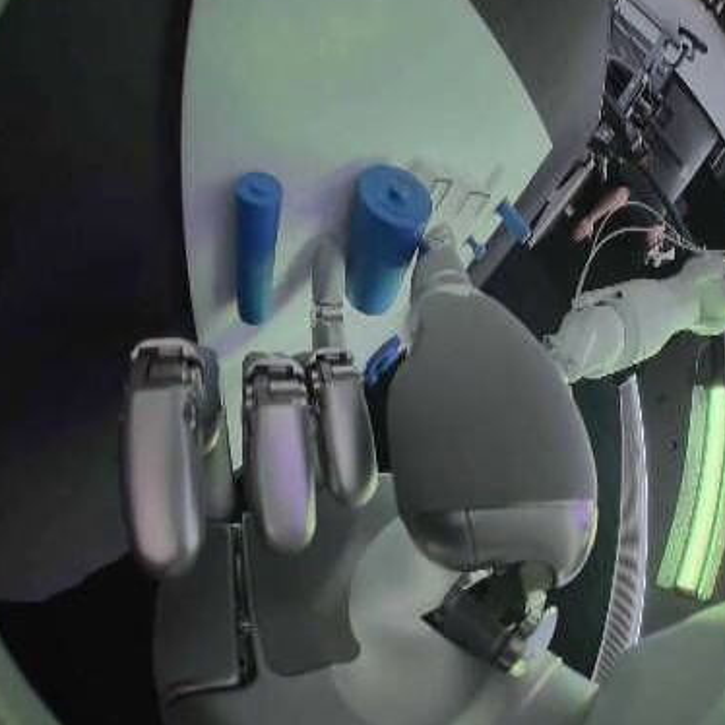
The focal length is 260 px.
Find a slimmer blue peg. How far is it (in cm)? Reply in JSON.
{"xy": [256, 243], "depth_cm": 7.3}
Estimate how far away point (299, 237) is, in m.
0.109
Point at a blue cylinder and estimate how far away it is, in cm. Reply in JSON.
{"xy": [382, 237], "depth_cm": 10.8}
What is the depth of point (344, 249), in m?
0.138
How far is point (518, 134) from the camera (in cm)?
18.2
